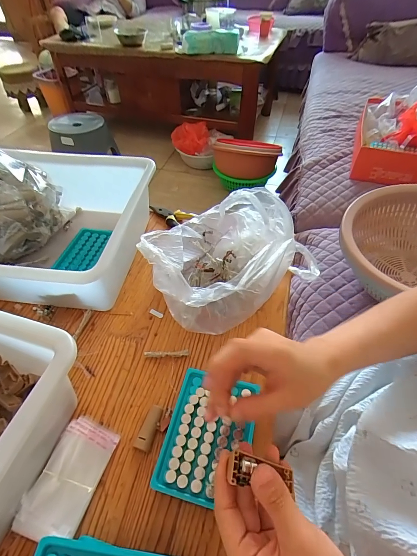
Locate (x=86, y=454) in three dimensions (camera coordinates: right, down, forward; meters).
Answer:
(-0.138, 0.198, 0.332)

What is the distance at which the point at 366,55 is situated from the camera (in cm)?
135.4

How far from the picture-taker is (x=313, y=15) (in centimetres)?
194.0

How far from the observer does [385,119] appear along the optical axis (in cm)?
83.0

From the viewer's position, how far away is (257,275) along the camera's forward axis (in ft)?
1.234

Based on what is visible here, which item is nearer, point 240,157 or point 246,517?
point 246,517

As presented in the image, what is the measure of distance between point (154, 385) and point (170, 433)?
6.7 centimetres

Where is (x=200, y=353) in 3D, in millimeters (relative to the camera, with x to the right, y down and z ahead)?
(-11, 106, 413)

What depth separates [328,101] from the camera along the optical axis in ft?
3.835

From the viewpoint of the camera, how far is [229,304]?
1.278 feet

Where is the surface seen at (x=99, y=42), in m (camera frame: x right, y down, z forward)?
(-0.585, -1.268, 1.588)

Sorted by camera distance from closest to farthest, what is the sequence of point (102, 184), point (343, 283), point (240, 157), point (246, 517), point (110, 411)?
point (246, 517), point (110, 411), point (102, 184), point (343, 283), point (240, 157)

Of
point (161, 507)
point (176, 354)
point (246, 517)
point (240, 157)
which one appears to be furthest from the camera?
point (240, 157)

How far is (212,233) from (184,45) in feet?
4.607

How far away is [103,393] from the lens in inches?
15.00

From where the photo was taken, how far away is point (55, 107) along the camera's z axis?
1.828 meters

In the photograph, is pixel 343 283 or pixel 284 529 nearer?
pixel 284 529

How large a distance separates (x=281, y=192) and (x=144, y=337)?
723 mm

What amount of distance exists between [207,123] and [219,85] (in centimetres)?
37.6

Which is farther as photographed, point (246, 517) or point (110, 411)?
point (110, 411)

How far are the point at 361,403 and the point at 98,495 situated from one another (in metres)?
0.316

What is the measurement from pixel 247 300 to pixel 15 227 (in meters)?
0.369

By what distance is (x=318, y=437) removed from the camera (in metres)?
0.378
